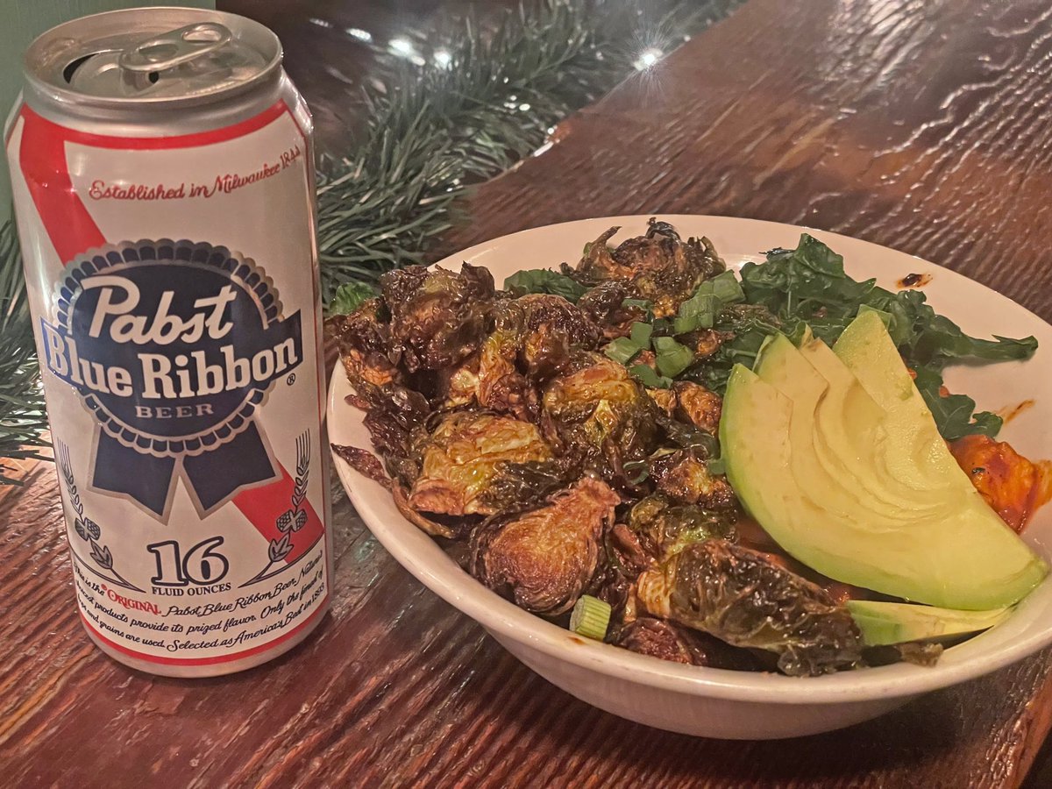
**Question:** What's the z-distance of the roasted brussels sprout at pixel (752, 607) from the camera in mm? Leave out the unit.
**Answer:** 363

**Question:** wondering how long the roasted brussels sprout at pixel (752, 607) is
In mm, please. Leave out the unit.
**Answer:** 50

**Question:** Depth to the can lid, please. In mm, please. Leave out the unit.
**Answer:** 343

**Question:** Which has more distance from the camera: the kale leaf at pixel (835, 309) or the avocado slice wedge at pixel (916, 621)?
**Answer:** kale leaf

